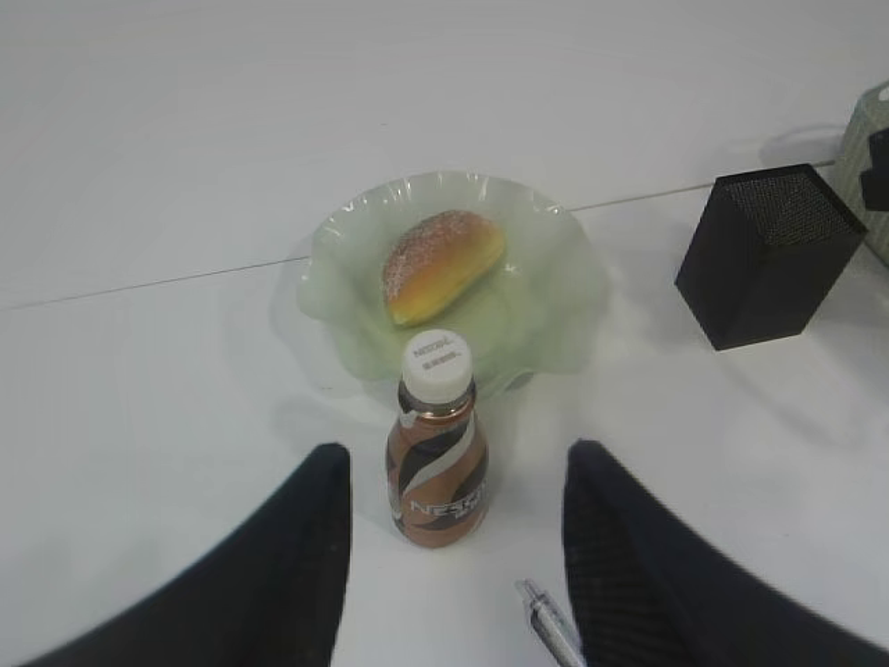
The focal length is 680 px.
Let's figure out how wide the white cap @ (436, 361) is. -> 3.1 cm
I'd like to know the distance between the white cap @ (436, 361) and the silver pen @ (550, 626). -> 18.1 cm
